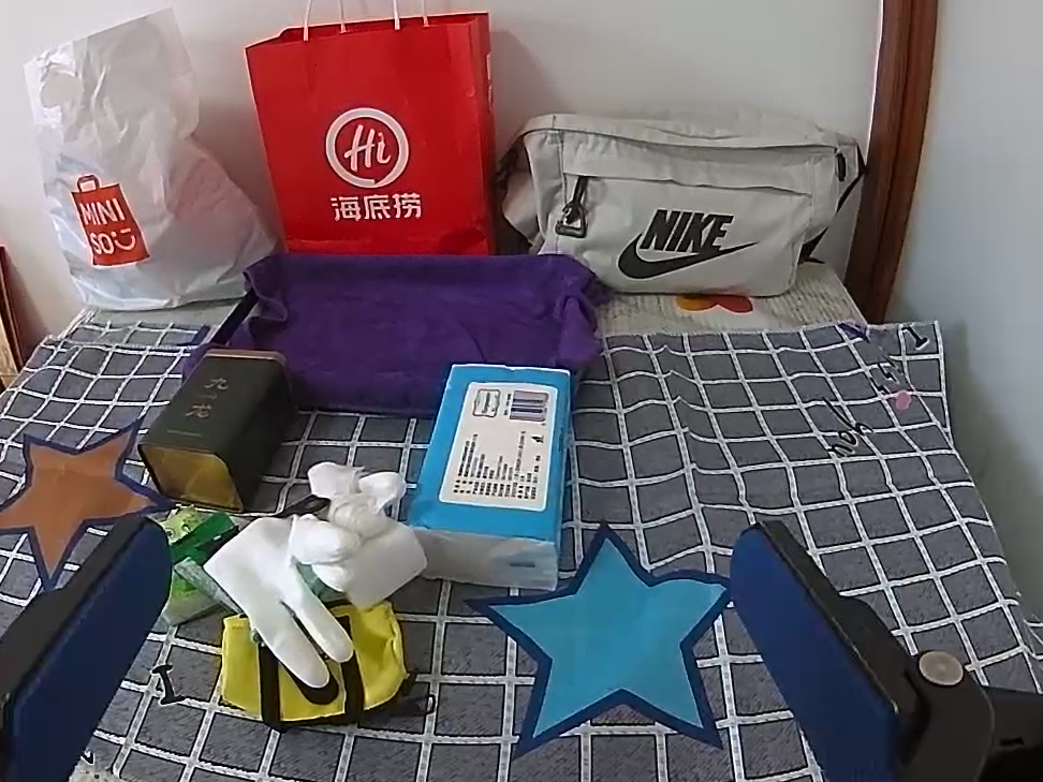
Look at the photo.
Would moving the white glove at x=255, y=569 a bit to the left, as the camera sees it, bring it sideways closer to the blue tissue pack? No.
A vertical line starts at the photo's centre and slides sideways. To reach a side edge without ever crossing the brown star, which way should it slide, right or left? Right.
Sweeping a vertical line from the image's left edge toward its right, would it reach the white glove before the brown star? No.
